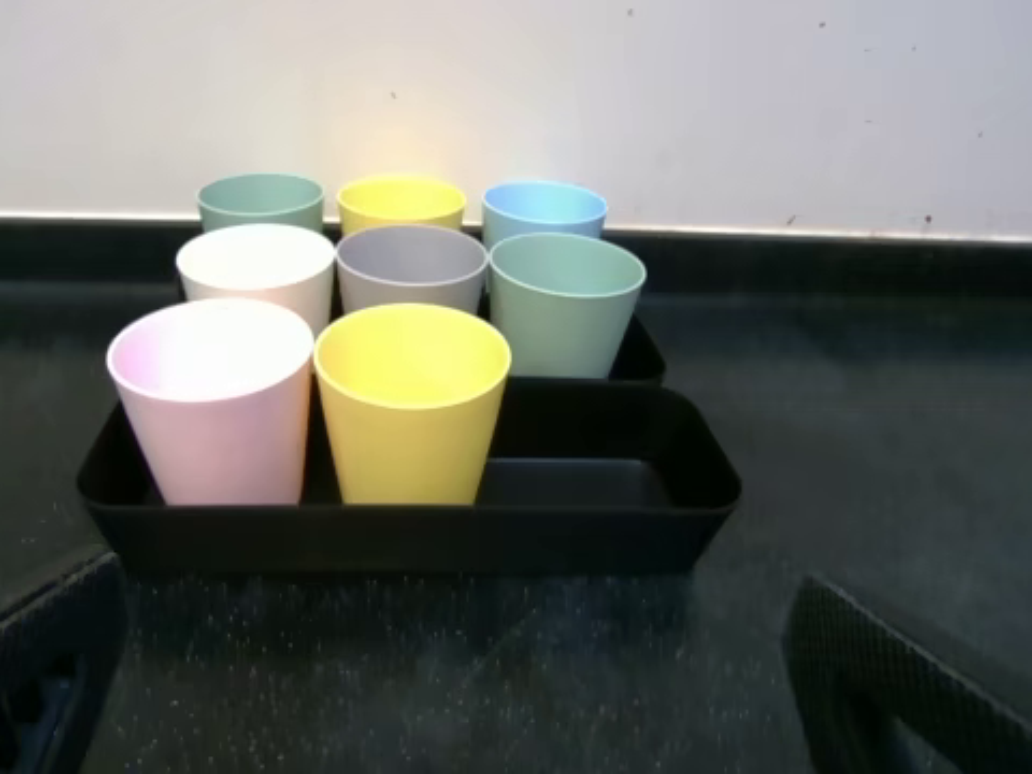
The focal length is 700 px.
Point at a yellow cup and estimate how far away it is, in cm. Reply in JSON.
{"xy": [413, 357], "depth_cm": 29.7}
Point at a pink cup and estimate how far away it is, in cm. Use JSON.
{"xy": [207, 362], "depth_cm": 28.7}
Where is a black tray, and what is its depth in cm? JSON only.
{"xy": [590, 441], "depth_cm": 33.7}
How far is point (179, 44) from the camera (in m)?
0.41
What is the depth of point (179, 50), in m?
0.41
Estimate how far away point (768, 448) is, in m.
0.37
